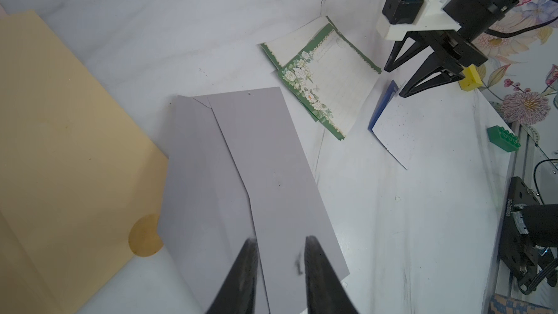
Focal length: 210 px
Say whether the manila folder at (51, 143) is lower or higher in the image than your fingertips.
higher
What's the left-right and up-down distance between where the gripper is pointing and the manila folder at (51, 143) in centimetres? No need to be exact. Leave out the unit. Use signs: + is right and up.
[-18, 1]
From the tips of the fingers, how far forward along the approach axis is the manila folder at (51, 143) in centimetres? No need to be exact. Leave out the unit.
8
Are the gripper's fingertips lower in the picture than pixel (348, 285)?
no
